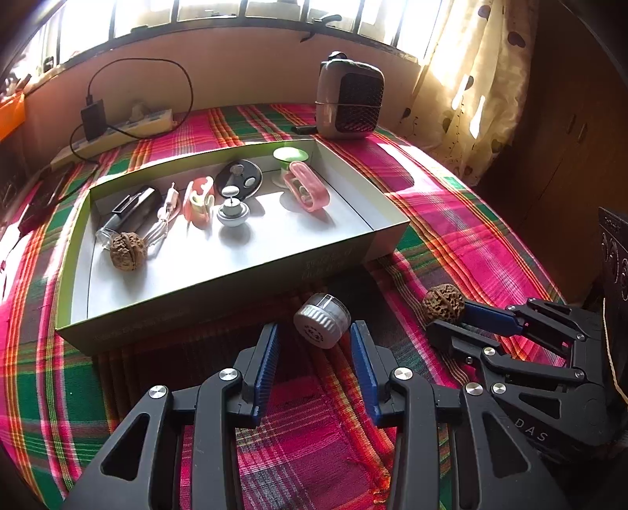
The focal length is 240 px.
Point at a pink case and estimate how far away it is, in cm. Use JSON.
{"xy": [306, 186], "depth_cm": 19.4}
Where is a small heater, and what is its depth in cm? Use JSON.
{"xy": [349, 94], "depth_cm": 28.2}
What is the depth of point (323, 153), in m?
0.24
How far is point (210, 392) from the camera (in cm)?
6.8
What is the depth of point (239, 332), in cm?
13.2
